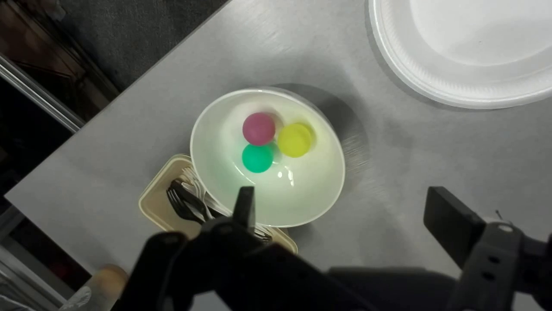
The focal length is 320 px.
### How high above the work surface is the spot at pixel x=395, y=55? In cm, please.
2.1cm

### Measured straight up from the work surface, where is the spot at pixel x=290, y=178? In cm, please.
2.0cm

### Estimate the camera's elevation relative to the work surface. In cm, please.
35.7cm

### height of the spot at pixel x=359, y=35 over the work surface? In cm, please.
0.0cm

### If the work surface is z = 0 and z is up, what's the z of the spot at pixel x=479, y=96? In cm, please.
2.1cm

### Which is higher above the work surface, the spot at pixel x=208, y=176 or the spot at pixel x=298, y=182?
the spot at pixel x=208, y=176

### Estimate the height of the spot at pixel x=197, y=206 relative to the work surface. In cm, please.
1.8cm

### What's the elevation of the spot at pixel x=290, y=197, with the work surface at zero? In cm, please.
3.7cm

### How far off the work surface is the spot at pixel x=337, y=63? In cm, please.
0.0cm

